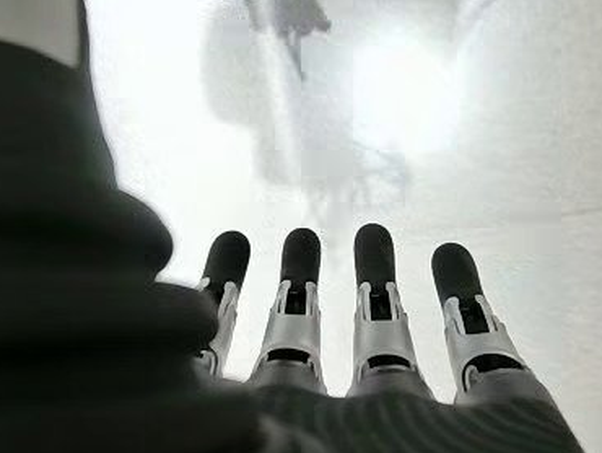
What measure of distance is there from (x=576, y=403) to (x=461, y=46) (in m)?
0.474

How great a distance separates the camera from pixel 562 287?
62.7 centimetres

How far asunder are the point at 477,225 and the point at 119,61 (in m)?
0.448

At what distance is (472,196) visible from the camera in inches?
23.01

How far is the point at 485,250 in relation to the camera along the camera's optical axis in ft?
2.002

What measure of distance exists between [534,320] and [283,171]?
1.165ft

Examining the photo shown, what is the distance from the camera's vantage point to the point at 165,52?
21.31 inches

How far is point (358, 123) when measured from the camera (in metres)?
0.558

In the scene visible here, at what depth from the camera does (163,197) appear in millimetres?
604

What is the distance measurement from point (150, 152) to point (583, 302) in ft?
1.790

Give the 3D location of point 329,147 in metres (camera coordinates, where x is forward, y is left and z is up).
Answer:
(0.569, -0.032, 0.090)

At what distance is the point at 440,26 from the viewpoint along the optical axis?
1.696ft

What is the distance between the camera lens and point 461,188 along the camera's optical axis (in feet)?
1.908

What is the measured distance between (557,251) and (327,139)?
0.999 feet

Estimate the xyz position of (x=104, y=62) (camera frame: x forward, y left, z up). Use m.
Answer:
(0.550, 0.216, 0.181)

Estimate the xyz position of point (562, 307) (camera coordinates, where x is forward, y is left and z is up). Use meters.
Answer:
(0.636, -0.317, -0.094)

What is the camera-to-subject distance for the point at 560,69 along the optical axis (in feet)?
1.745

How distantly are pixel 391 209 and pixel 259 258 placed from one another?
168mm
